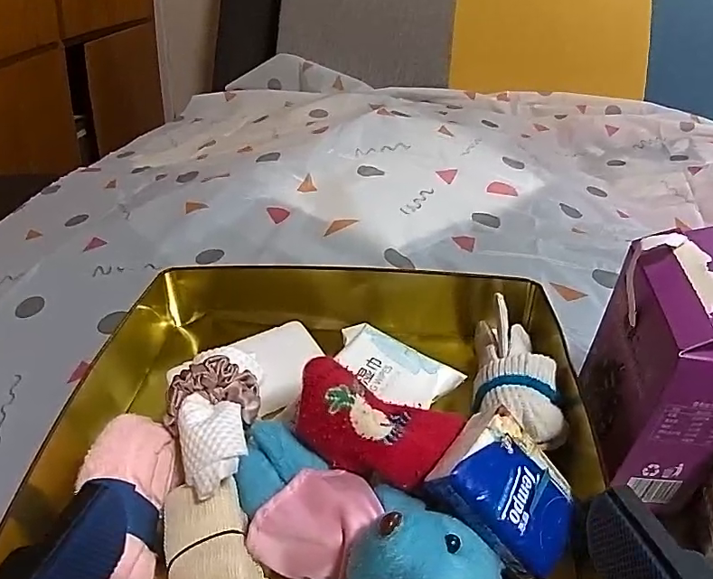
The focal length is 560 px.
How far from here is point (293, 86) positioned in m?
1.091

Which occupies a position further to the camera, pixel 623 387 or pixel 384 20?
pixel 384 20

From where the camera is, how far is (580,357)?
0.392 meters

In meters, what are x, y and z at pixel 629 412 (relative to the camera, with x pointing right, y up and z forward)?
(0.142, -0.062, 0.258)

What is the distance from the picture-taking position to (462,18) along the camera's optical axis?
0.972 metres

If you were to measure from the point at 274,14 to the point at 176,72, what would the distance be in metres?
0.484

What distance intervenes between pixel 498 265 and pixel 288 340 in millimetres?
228

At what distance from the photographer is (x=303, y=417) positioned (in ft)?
0.849

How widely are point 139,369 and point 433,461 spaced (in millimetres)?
218

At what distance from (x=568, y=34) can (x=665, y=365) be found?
0.903 meters

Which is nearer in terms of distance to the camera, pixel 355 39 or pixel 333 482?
pixel 333 482

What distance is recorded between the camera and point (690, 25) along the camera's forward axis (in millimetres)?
837

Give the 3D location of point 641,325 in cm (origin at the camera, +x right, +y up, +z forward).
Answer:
(14.7, -1.7, 26.0)

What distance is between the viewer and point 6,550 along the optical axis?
197mm

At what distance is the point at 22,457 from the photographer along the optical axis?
0.993ft

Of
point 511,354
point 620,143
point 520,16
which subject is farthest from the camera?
point 520,16

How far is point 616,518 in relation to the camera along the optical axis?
92 mm

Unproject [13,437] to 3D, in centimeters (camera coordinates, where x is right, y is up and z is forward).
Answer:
(-23.5, -9.7, 31.7)

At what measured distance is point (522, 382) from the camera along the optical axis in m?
0.299

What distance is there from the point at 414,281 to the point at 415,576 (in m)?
0.232

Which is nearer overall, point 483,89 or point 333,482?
point 333,482

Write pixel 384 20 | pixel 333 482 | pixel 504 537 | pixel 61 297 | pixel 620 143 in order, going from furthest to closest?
1. pixel 384 20
2. pixel 620 143
3. pixel 61 297
4. pixel 333 482
5. pixel 504 537

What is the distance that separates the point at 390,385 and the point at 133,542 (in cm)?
16.0
